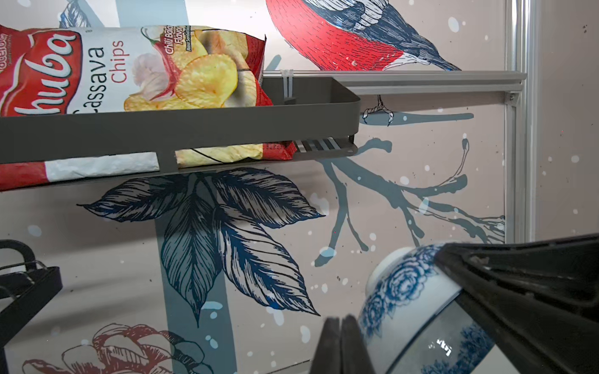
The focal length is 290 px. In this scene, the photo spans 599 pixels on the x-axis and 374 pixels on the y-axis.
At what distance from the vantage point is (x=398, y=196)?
51.7 cm

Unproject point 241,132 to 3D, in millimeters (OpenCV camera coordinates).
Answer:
(-55, -50, 285)

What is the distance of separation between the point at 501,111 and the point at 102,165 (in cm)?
64.1

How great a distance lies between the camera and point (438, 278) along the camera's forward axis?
0.124 m

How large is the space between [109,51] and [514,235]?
2.381 ft

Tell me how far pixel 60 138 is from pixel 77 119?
0.070 feet

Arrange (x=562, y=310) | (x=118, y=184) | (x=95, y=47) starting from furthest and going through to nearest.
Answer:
1. (x=118, y=184)
2. (x=95, y=47)
3. (x=562, y=310)

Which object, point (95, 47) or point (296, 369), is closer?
point (95, 47)

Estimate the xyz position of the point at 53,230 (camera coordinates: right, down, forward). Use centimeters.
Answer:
(-31.5, 5.0, 42.4)

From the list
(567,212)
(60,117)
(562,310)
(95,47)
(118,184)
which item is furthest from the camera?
(567,212)

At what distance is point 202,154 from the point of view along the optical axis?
28.8 centimetres

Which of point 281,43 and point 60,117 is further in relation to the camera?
point 281,43

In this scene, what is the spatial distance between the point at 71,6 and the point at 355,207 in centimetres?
47.5

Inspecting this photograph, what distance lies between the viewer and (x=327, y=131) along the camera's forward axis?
30.4 centimetres

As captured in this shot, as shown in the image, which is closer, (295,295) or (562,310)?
(562,310)

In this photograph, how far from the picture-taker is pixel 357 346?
0.079m

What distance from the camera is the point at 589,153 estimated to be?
409mm

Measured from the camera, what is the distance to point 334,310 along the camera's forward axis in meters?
0.522

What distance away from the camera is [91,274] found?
441 mm

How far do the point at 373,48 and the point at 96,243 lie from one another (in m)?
0.494

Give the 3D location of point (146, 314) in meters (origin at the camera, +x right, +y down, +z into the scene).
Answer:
(-0.216, 0.171, 0.463)

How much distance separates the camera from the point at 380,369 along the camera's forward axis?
0.112 m

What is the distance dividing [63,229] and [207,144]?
0.906ft
